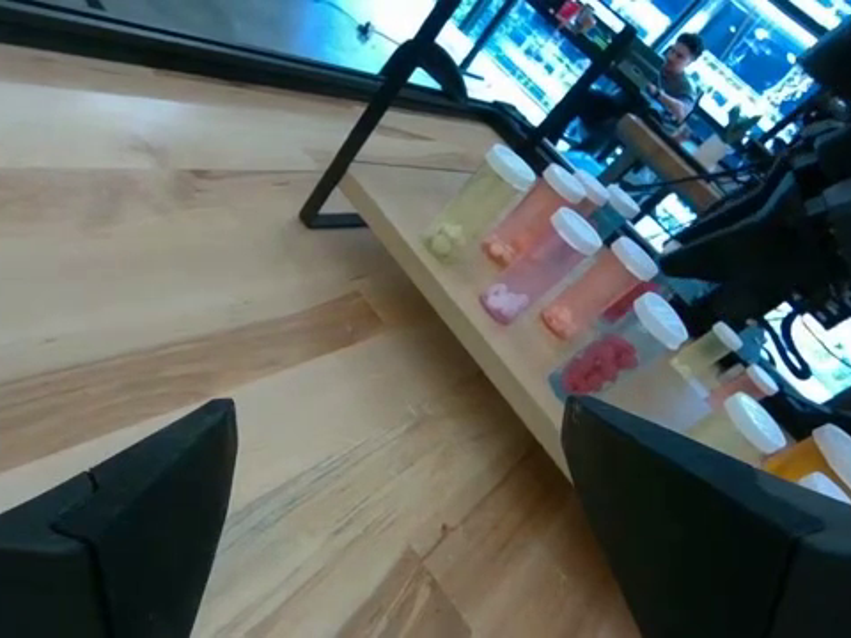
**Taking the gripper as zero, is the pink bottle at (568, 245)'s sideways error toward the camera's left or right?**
right

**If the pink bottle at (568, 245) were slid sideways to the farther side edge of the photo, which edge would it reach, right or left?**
left

